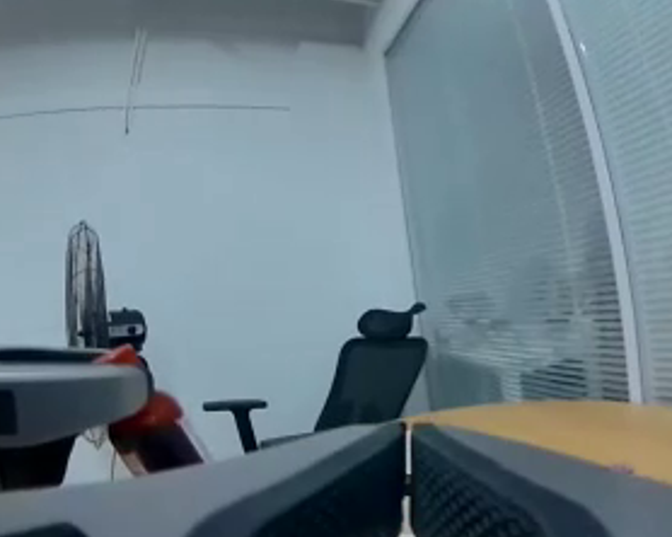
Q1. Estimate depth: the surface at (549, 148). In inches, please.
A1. 33.9

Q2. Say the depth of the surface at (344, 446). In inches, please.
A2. 3.5

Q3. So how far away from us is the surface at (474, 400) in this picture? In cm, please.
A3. 132.6

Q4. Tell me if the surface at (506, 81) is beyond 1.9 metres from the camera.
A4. no

